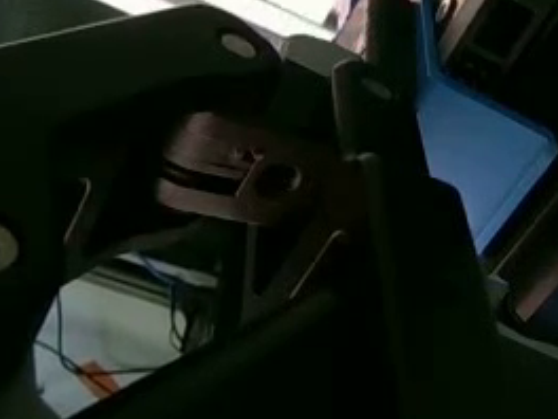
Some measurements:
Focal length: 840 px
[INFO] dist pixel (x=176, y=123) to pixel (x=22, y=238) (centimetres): 3
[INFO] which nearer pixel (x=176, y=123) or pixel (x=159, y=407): pixel (x=159, y=407)
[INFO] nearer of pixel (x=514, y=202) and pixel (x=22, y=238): pixel (x=22, y=238)
